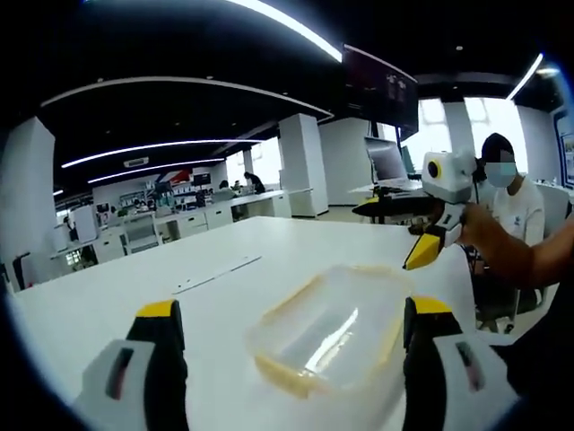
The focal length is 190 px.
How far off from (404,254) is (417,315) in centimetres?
44.7

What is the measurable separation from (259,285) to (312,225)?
1.629ft

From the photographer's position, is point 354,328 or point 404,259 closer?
point 354,328

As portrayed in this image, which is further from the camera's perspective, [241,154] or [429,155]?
[241,154]

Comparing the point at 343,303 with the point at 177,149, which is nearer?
the point at 343,303

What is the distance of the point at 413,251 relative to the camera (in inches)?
6.03

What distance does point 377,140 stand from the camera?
83.5 centimetres

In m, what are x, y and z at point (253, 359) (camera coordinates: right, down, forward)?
(-0.053, 0.197, 0.198)

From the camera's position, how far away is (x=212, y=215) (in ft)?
7.623

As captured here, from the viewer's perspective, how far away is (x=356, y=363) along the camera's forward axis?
0.172m

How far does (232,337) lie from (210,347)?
1.67 inches

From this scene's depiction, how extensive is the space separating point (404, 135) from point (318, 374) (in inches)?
72.55

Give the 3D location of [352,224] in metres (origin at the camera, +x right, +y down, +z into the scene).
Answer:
(0.263, 0.042, 0.801)

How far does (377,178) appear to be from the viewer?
774 millimetres

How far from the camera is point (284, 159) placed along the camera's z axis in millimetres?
4599

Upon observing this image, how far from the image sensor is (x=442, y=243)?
0.153 m

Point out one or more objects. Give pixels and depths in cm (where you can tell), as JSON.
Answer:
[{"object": "laptop", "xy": [387, 166], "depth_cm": 82.8}, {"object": "thin flat strip", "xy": [218, 275], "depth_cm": 46.8}, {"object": "seated person", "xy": [507, 202]}, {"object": "clear plastic storage box", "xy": [327, 328]}]

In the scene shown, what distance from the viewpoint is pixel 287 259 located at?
21.09 inches
